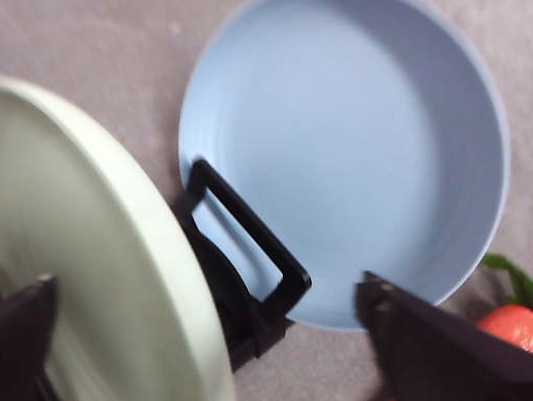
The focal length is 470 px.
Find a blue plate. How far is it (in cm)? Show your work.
Pixel: (357, 142)
Edge pixels: (242, 8), (461, 285)
Span in the image = sqrt((461 - 242)**2 + (285 - 8)**2) = 353 px
Physical span ~ 19.8 cm
Distance = focal length * physical span / span in the image = 470 * 19.8 / 353 = 26.4 cm
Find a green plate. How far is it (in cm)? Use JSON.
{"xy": [92, 257], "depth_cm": 18.4}
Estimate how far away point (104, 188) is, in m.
0.163
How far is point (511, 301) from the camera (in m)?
0.339
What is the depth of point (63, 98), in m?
0.419
